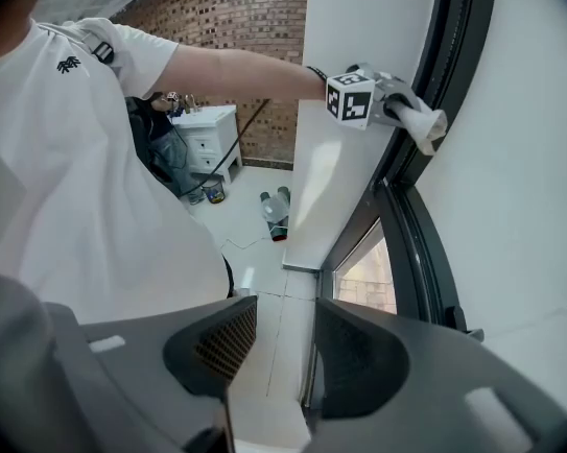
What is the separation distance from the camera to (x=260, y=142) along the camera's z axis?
5.074 ft

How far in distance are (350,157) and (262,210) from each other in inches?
42.56

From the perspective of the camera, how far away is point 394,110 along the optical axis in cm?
20.8

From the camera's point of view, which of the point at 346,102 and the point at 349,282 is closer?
the point at 346,102

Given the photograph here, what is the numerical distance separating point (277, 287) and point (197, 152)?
1.36 meters

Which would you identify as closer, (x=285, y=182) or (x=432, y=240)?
(x=432, y=240)

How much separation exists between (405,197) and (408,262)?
0.15m

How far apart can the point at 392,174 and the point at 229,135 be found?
4.816ft

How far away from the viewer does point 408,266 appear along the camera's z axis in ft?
0.80

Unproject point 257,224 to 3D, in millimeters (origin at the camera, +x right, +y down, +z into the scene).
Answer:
(-219, -13, 1310)

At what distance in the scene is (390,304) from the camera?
1.00 m

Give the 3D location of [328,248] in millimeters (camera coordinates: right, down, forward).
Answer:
(230, 116, 788)

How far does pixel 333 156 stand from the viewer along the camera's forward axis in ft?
1.29

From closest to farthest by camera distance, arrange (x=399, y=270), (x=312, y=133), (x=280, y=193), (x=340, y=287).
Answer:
(x=399, y=270) → (x=312, y=133) → (x=340, y=287) → (x=280, y=193)

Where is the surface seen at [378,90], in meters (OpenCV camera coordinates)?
(0.149, -0.215, 0.177)

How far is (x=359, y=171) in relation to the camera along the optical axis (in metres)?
0.41

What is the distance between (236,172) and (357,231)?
1527mm

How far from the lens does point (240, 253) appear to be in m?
1.16

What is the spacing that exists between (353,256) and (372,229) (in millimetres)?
240

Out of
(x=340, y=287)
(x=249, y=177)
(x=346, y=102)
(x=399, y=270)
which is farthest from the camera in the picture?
(x=249, y=177)

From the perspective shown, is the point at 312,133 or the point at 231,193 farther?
the point at 231,193

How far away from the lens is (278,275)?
1.08 metres

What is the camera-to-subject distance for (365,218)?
52.2 centimetres
